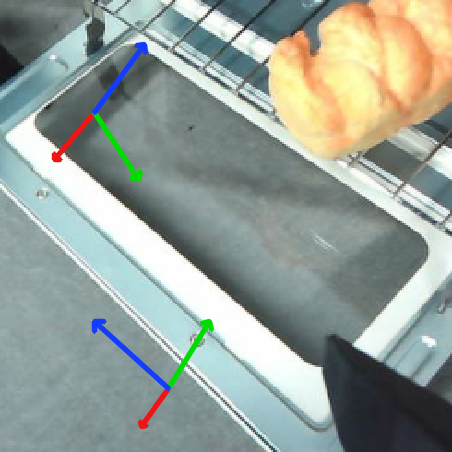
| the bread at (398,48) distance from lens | 21.9 cm |
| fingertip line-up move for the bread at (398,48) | 9.7 cm right / 5.7 cm up |
